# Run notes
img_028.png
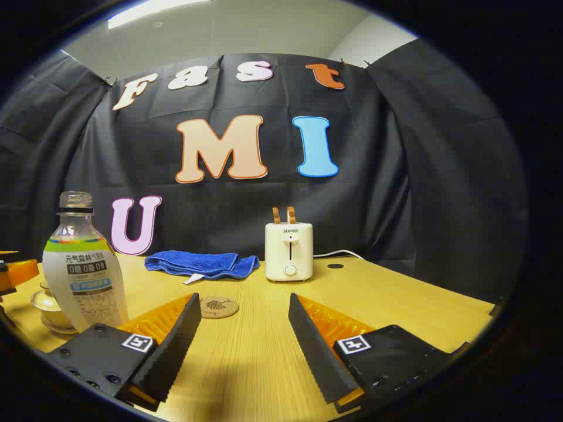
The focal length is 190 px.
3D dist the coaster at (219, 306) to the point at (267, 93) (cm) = 89.0
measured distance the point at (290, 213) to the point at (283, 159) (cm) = 27.6
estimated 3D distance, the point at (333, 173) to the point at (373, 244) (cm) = 38.0
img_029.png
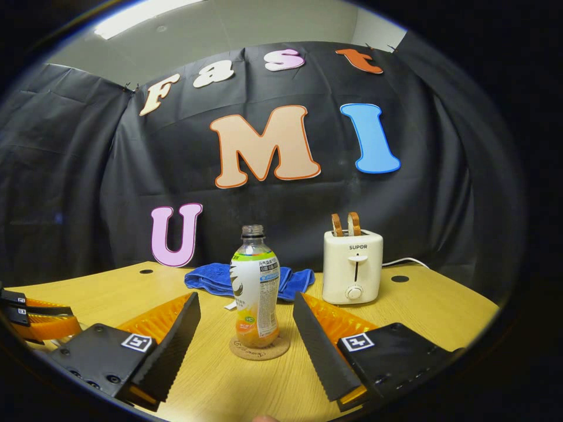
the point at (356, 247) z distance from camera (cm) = 31.6
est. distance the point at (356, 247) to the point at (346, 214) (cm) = 25.7
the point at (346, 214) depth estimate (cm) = 55.7
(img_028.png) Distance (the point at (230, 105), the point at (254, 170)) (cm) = 36.6
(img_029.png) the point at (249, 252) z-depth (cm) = 19.5
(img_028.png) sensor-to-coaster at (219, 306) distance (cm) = 28.6
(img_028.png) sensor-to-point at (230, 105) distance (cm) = 67.2
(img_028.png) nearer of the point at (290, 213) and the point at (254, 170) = point at (290, 213)
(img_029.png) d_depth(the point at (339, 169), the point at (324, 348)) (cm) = 48.6
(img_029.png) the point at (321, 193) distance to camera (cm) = 57.0
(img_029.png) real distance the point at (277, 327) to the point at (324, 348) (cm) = 17.2
